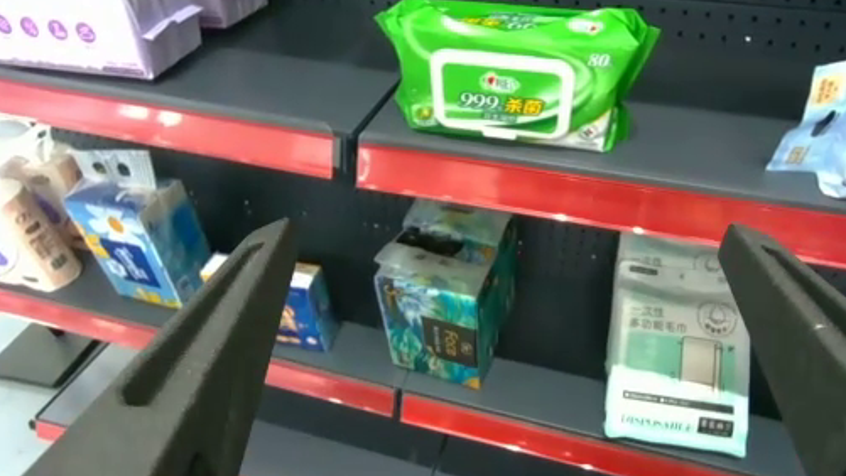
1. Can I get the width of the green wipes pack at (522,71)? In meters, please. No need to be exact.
0.11 m
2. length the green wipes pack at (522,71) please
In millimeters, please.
185 mm
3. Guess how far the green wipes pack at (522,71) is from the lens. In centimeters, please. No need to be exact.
43 cm
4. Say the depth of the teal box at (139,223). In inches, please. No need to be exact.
28 in
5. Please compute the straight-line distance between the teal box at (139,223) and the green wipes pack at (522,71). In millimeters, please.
562 mm
